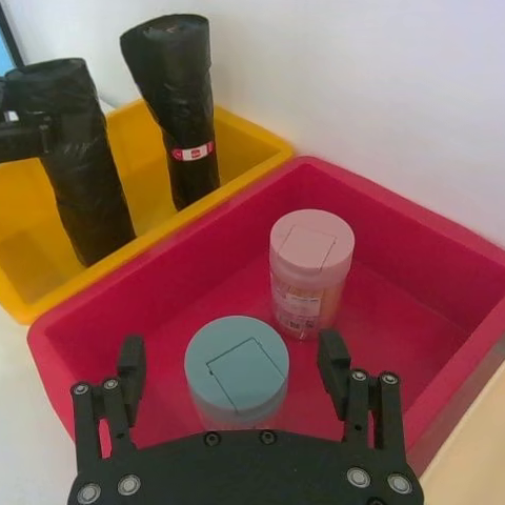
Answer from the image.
Input: Please work out how wide the pink-lidded jar is. Measure in millimetres. Tell me briefly.
Output: About 44 mm, judging by the image.
Input: wondering how long the pink-lidded jar is
Measure in millimetres. Tell me briefly.
Output: About 87 mm, I think.
Input: Let me know the depth of the pink-lidded jar. Measure in millimetres. Tell me briefly.
Output: 243 mm, roughly.
Input: Range to the slimmer black roll at pixel (56,88) in millimetres? Tell me briefly.
Output: 235 mm.
